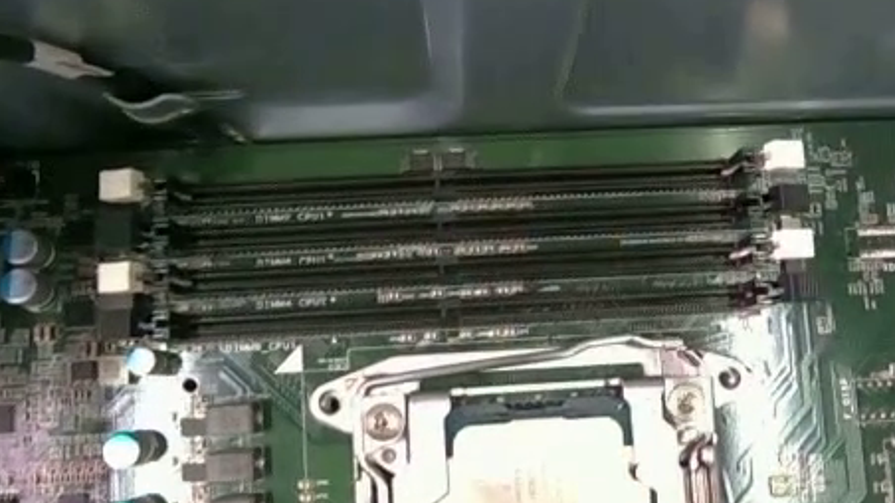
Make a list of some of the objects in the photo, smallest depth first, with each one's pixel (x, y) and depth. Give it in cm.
cylindrical capacitor: [123, 450], 17.0 cm
cylindrical capacitor: [141, 361], 17.3 cm
cylindrical capacitor: [24, 288], 17.3 cm
cylindrical capacitor: [22, 246], 17.4 cm
black RAM slot: [248, 222], 18.4 cm
black RAM slot: [733, 298], 18.9 cm

